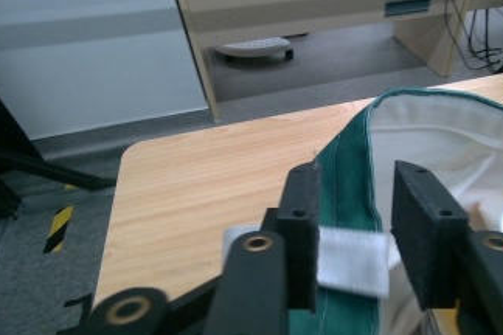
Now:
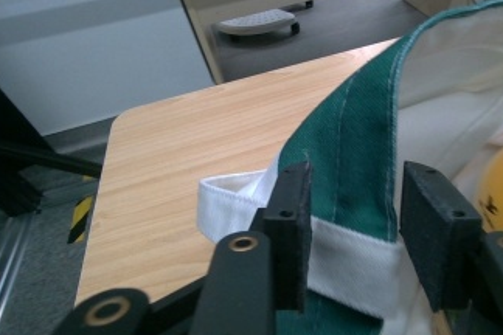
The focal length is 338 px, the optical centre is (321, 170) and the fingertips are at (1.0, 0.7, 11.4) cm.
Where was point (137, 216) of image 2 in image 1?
[146, 248]
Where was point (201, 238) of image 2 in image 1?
[204, 273]
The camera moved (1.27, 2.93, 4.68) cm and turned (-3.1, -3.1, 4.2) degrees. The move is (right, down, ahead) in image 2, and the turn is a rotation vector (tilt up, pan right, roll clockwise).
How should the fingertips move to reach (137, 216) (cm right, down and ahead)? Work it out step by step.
Match in image 1: (146, 248)
Lens distortion: small
With the camera's turn undone = (146, 248) rotated by (3.1, 3.1, -4.2) degrees = (176, 239)
Parallax in x = 176 − 137 = 39 px
Pixels from centre = 176 − 321 = -145 px
Depth = (focal length × move right − pixels from centre × move ahead) / parallax = (338 × 1.27 − (-145) × 4.68) / 39 = (429.26 − (-678.6)) / 39 = 1107.86 / 39 = 28.4 cm
Right of the camera ≈ -15.6 cm
Down from the camera ≈ 3.9 cm
From the fingertips = (right, down, depth) − fingertips = (-15.6, 3.9, 28.4) − (1.0, 0.7, 11.4) = (-16.6, 3.2, 17.0) cm
Between the fingers? no
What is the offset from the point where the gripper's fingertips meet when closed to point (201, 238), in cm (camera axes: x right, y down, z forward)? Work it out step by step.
Match in image 1: (204, 273)
Lens distortion: small
With the camera's turn undone = (204, 273) rotated by (3.1, 3.1, -4.2) degrees = (233, 259)
Parallax in x = 233 − 201 = 32 px
Pixels from centre = 233 − 321 = -88 px
Depth = (focal length × move right − pixels from centre × move ahead) / parallax = (338 × 1.27 − (-88) × 4.68) / 32 = (429.26 − (-411.84)) / 32 = 841.1 / 32 = 26.3 cm
Right of the camera ≈ -9.5 cm
Down from the camera ≈ 5.3 cm
From the fingertips = (right, down, depth) − fingertips = (-9.5, 5.3, 26.3) − (1.0, 0.7, 11.4) = (-10.5, 4.6, 14.9) cm
Between the fingers? no
